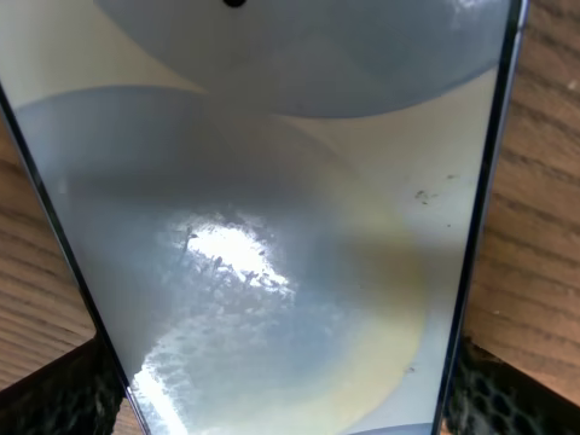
Where along the depth axis is the spot at [285, 119], counting from the camera (mm)? -> 65
What is the true 3D distance from the spot at [266, 160] to the spot at [16, 204] (mm)? -> 51
Give me the direct distance from the spot at [115, 172] to the spot at [248, 169]. Measure in mm. -> 24
depth from camera for the spot at [41, 276]
Measure in mm. -> 85
